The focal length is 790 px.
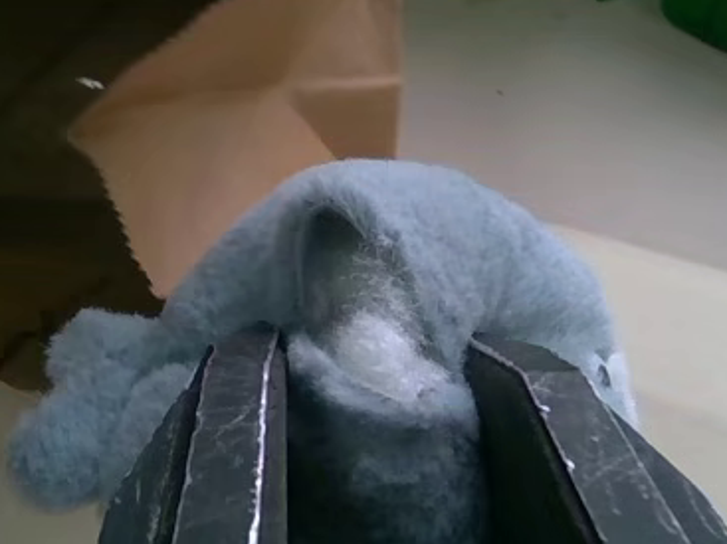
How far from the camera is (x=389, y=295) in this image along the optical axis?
85 mm

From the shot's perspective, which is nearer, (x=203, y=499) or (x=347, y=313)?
(x=203, y=499)

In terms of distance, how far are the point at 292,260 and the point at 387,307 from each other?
0.01m

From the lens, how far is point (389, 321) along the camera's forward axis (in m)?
0.08

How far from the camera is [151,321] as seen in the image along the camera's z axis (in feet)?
0.35

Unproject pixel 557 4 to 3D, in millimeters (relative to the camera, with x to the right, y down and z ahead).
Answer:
(89, -124, 363)

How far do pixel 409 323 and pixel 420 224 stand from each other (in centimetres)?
1.3

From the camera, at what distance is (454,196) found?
9.7 centimetres

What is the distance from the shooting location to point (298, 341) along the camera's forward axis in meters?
0.09

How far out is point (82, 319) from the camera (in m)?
0.11

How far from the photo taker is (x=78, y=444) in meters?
0.10

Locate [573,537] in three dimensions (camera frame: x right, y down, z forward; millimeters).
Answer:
(16, 21, 62)

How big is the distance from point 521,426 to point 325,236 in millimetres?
33

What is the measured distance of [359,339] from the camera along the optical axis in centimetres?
8.3

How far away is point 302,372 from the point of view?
81 millimetres

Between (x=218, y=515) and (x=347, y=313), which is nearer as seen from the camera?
(x=218, y=515)

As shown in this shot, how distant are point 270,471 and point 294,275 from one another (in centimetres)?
3.2

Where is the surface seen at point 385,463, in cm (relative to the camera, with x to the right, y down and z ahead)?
(0.2, 1.9, 7.7)

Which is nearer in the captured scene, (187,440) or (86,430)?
(187,440)

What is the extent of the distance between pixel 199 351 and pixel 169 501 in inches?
1.62
